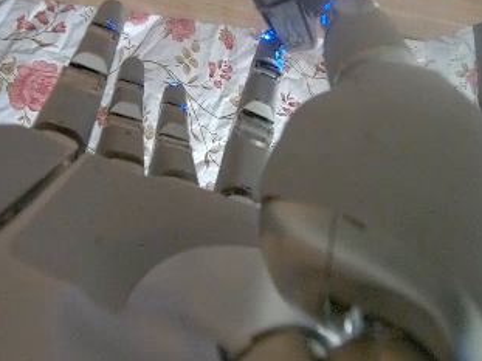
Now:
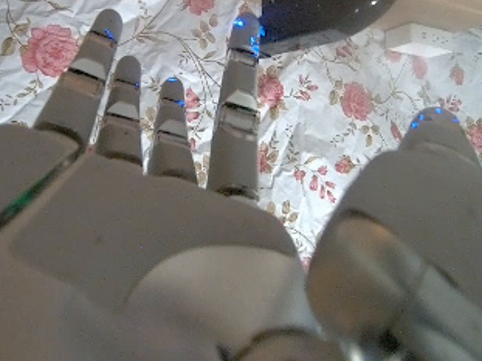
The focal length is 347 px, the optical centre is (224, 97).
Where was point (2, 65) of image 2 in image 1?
out of view
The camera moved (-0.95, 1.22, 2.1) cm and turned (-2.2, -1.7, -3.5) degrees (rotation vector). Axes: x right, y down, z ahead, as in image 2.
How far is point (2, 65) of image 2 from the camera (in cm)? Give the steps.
Match in image 1: out of view, so can't triangulate
Depth: about 51.9 cm
